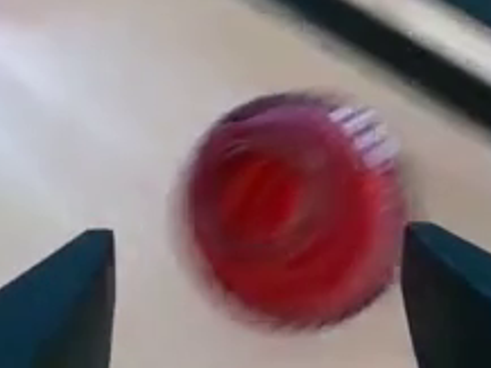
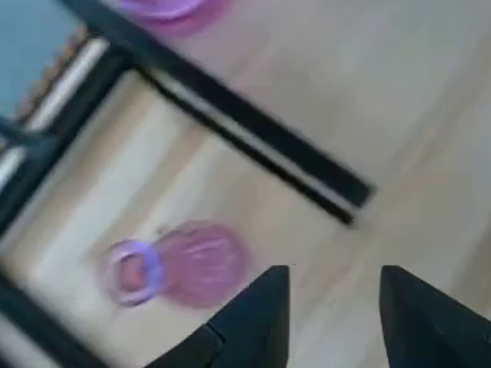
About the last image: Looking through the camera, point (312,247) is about 374 mm away.
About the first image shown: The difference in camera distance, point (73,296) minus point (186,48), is -205 mm.
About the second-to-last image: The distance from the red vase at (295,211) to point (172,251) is 109 mm.
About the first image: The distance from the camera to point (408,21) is 412 mm.
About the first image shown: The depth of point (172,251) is 276 mm.
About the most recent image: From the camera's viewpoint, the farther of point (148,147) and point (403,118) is point (148,147).
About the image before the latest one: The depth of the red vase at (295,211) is 177 mm.
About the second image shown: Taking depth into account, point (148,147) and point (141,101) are 42 mm apart.
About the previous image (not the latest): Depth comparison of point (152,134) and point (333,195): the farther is point (152,134).
